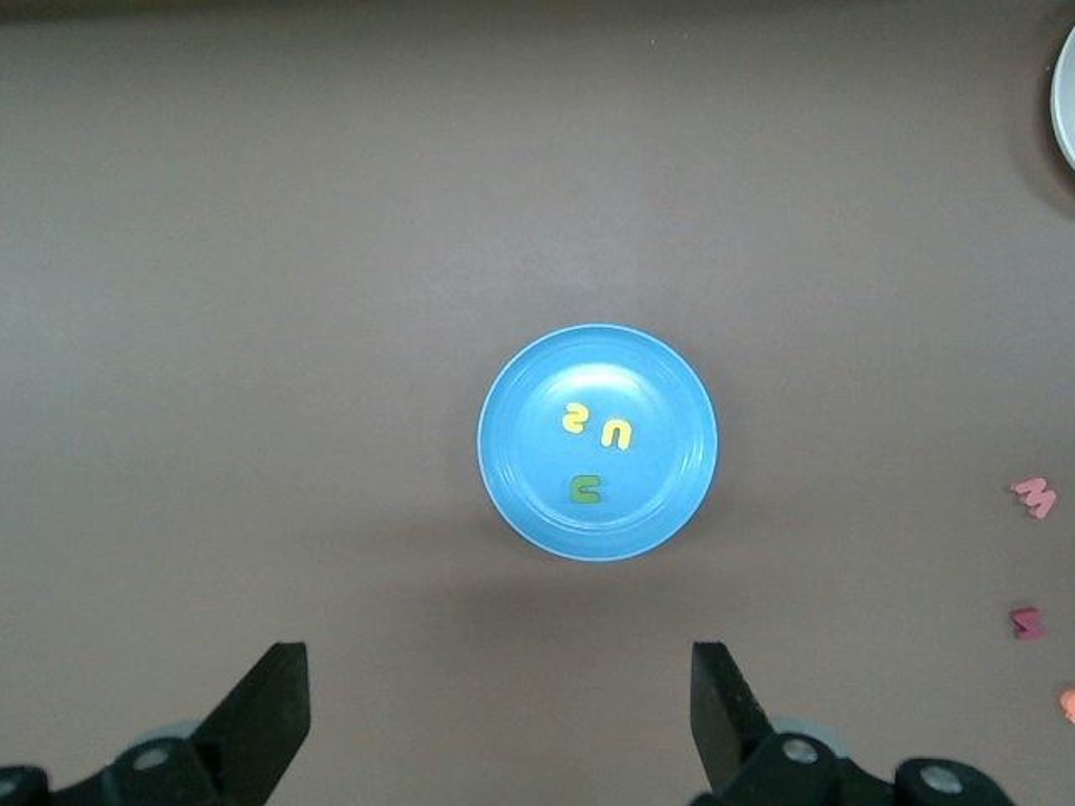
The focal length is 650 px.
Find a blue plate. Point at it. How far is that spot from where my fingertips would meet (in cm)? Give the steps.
Where the fingertips would meet: at (501, 656), depth ≈ 16.4 cm
Blue plate: at (598, 420), depth ≈ 55.4 cm
Forward = object depth − fingertip depth = 55.4 − 16.4 = 39.0 cm
Right of the fingertips ≈ 5.8 cm
Down from the fingertips ≈ -5.4 cm
Distance = √(forward² + right² + down²) = √(39.0² + 5.8² + (-5.4)²) = 39.8 cm
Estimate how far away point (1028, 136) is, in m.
0.539
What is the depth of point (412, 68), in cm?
55.2
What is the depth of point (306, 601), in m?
0.579
